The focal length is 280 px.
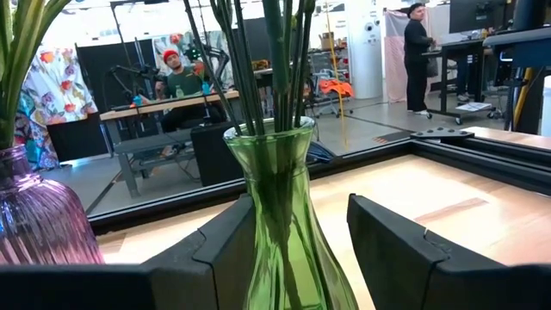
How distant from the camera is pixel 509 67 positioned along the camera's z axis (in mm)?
641

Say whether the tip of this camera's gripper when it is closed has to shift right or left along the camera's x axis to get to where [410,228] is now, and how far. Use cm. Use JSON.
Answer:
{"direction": "right", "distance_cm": 2.6}

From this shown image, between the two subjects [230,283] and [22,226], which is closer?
[230,283]

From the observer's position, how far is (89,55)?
385.8cm

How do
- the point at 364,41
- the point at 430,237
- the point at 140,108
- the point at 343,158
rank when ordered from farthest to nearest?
the point at 364,41 → the point at 140,108 → the point at 343,158 → the point at 430,237

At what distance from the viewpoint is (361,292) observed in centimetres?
18.4

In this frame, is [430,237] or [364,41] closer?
[430,237]

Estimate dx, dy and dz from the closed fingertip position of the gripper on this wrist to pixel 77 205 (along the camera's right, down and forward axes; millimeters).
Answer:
(-141, 12, 70)

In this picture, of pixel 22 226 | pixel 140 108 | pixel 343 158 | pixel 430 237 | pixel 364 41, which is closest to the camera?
pixel 430 237

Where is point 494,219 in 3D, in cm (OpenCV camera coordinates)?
(18.6, 5.3, 23.7)

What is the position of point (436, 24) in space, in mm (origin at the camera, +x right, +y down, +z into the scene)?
(1957, -1646, 3418)

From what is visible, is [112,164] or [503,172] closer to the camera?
[503,172]

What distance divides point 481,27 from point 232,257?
159.60 inches

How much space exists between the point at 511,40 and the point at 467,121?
10.645 ft

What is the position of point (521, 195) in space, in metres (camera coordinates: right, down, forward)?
(0.236, 0.036, 0.267)

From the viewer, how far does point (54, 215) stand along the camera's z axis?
0.163 metres

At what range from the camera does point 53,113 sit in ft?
12.966

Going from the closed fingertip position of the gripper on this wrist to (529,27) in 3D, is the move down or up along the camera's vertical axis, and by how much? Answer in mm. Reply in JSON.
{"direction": "up", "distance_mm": 293}

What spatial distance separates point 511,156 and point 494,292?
0.379m

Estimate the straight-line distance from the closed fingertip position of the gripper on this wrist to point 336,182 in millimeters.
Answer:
253

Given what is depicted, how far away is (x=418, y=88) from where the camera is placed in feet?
12.437

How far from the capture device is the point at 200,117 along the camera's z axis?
2776mm

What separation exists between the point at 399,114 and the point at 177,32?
3425 mm

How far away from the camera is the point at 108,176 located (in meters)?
3.418

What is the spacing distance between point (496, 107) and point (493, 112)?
13.7 cm

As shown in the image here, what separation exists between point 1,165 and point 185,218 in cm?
18.7

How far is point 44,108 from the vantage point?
3.902 meters
